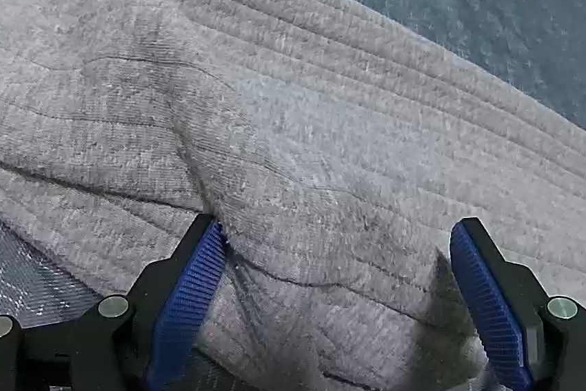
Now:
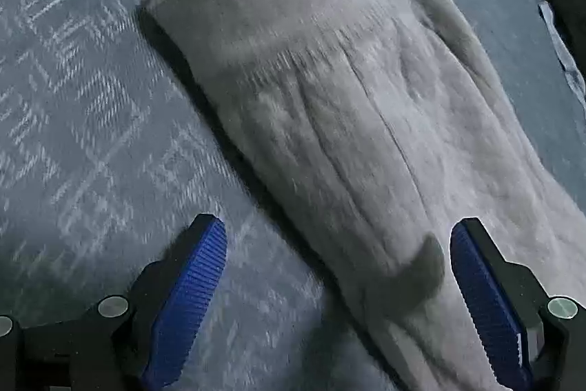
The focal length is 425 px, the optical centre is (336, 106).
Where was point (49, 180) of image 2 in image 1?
out of view
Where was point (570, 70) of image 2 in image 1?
out of view
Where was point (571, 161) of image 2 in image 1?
out of view
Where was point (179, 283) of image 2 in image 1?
on the gripper
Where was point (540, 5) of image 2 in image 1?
out of view
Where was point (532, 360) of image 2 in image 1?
on the gripper
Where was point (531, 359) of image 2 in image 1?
on the gripper
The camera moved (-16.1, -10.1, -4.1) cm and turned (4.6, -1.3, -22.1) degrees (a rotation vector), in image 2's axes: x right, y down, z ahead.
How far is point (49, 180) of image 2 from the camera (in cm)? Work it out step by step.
In image 1: out of view, so can't triangulate
Estimated depth ≈ 10.4 cm
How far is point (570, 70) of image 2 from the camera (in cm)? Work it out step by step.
In image 1: out of view, so can't triangulate
Estimated depth ≈ 57.3 cm
